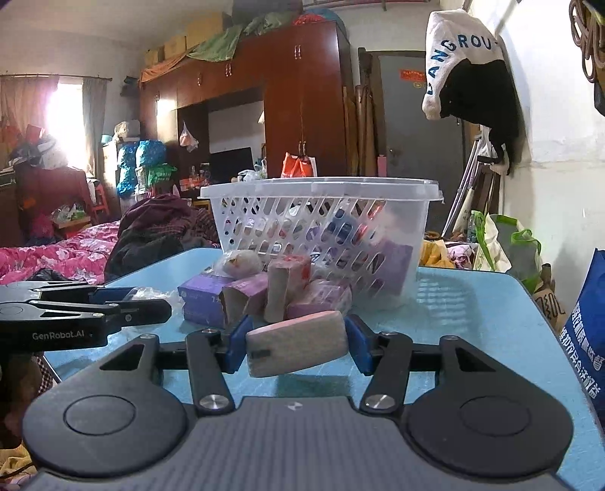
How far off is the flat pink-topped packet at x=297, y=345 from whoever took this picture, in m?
0.118

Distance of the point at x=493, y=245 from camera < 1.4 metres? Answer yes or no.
Yes.

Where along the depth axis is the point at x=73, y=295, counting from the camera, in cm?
19.0

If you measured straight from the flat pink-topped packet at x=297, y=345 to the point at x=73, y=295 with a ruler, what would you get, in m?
0.212

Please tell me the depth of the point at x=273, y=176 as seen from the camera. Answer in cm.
258.3

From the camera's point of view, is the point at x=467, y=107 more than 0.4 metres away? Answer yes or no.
Yes.

